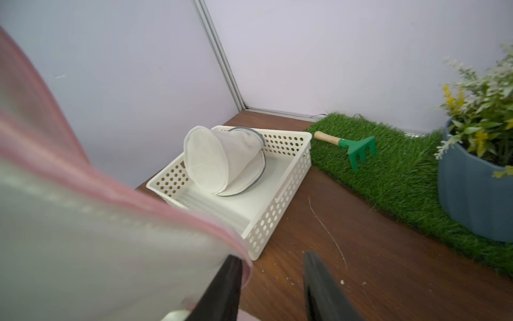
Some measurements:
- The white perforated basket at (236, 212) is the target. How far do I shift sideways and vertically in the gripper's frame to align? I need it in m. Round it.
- Left: 0.07 meters; down: 0.19 meters.
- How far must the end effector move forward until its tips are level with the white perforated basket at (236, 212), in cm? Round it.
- 26 centimeters.
